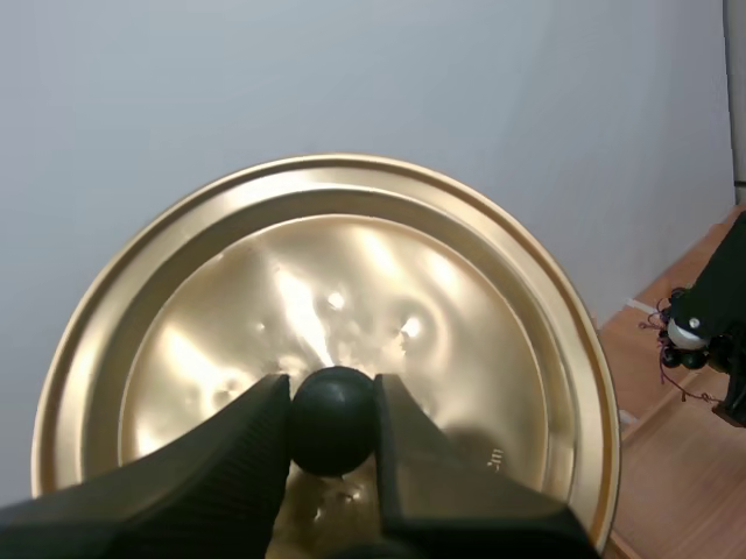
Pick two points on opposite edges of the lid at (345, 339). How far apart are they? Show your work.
Actual size: about 16.2 cm
Endpoints: (75, 313), (605, 364)
Size in the image = sqrt((605 - 75)^2 + (364 - 313)^2) = 532 px
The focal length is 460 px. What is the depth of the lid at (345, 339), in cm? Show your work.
Depth = focal length * actual size / size in the image = 460 * 16.2 / 532 = 14.0 cm
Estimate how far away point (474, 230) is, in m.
0.15
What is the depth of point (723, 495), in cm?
45.0
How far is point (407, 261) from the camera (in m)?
0.15
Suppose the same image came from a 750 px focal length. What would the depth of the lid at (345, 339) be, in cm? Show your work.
Depth = focal length * actual size / size in the image = 750 * 16.2 / 532 = 22.8 cm
